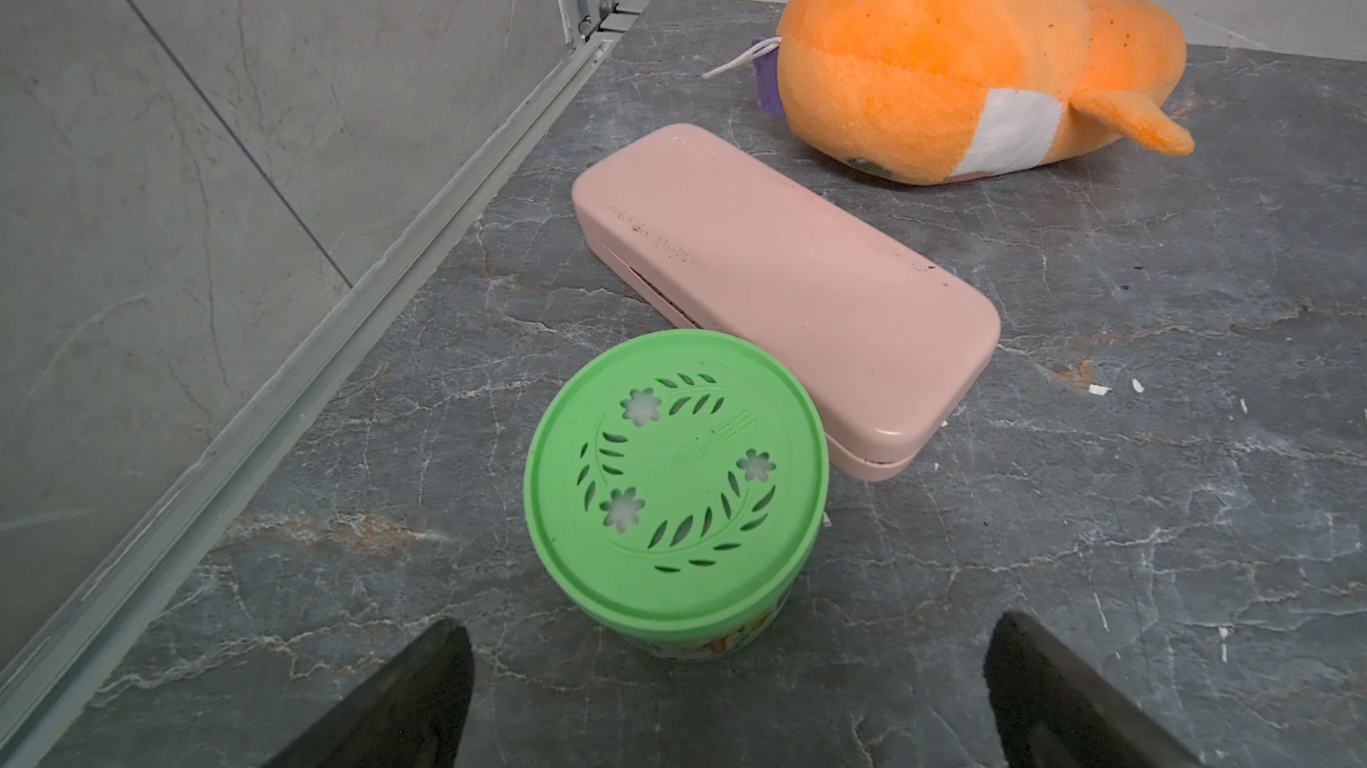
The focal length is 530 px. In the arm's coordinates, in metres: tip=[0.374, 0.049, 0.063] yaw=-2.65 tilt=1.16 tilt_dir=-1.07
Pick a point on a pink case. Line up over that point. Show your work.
Pink case: at (743, 257)
Where the gripper would land: (733, 706)
Error right in the picture ≈ 0.004 m
Error up in the picture ≈ 0.127 m
Picture right, in the arm's axes = (cos(yaw), sin(yaw)) = (cos(-2.65), sin(-2.65)) = (-0.882, -0.472)
Picture up, in the arm's axes = (-sin(yaw), cos(yaw)) = (0.472, -0.882)
Move = error right × picture right + error up × picture up = 0.004 × (-0.882, -0.472) + 0.127 × (0.472, -0.882) = (0.056, -0.114) m
Target = tip + move = (0.374, 0.049) + (0.056, -0.114) = (0.430, -0.065) m
Length of the move = √(0.056² + (-0.114)²) = 0.127 m
Lined up before moving (within 0.02 m)? 0.127 ≥ 0.02, so no
